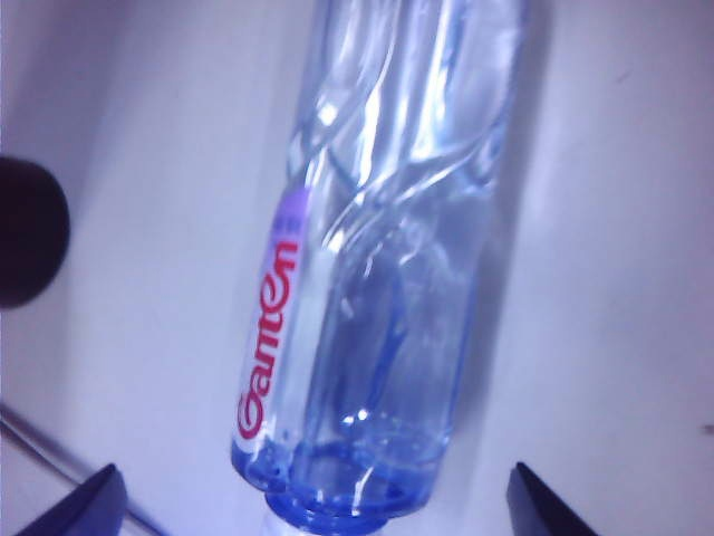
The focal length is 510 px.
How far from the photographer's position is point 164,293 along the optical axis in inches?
7.54

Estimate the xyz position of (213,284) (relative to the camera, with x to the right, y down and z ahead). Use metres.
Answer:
(-0.055, 0.006, 0.185)

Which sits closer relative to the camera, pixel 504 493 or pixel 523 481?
pixel 523 481

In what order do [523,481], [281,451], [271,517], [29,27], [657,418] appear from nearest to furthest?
[523,481], [281,451], [657,418], [271,517], [29,27]

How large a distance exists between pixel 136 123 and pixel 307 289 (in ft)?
0.432

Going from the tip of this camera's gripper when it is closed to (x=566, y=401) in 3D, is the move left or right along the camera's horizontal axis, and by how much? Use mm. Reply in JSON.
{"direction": "right", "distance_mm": 66}

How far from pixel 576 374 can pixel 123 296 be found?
0.536 ft

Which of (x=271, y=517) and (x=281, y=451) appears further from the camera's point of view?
(x=271, y=517)

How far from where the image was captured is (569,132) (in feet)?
0.491

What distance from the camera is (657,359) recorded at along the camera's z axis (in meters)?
0.138

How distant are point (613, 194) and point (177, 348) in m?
0.154

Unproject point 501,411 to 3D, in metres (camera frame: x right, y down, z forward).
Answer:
(0.041, 0.043, 0.150)

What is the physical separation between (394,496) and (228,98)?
0.482 ft

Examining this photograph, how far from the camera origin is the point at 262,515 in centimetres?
17.2

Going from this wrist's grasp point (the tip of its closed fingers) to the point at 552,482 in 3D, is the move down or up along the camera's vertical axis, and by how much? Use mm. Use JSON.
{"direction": "down", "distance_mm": 24}

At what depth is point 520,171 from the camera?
0.502 ft

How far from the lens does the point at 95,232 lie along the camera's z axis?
0.671 feet

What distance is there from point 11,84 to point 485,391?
0.239 meters

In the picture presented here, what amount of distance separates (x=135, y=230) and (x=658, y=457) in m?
0.190

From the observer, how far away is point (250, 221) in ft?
0.597

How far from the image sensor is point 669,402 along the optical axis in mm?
136

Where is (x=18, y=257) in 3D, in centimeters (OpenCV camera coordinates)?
(-13.1, -0.3, 19.3)

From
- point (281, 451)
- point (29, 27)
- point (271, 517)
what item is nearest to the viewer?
point (281, 451)

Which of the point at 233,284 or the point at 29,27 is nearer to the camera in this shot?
the point at 233,284

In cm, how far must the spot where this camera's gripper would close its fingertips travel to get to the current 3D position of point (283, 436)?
2.0

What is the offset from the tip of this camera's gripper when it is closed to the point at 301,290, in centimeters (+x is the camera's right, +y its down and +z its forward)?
(-0.5, -3.2, 1.9)

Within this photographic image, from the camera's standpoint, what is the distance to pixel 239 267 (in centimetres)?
18.2
